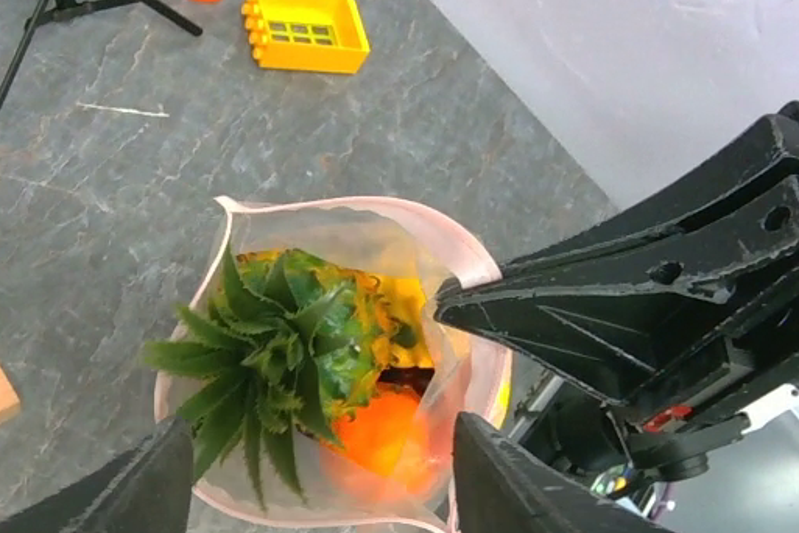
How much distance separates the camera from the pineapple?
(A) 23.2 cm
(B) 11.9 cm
(A) 23.2 cm
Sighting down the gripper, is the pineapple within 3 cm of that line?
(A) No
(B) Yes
(A) No
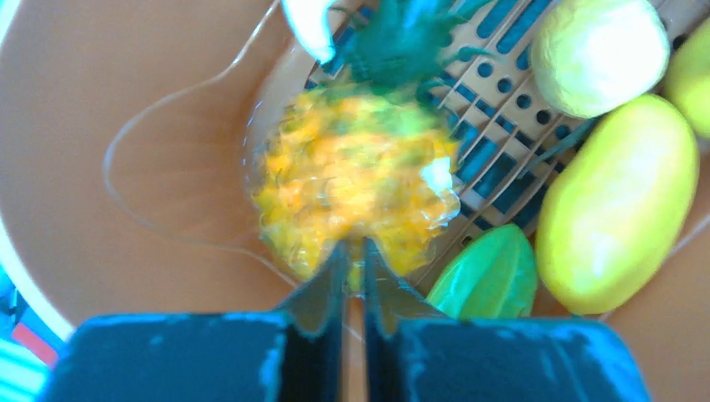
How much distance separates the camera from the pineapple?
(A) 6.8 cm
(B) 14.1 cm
(B) 14.1 cm
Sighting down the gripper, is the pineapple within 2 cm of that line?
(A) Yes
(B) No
(B) No
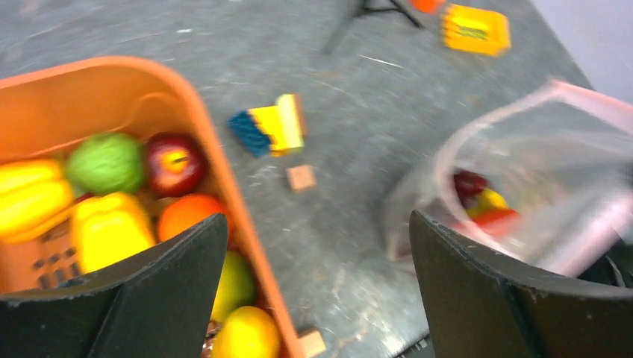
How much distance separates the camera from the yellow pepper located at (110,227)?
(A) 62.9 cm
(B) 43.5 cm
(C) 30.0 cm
(C) 30.0 cm
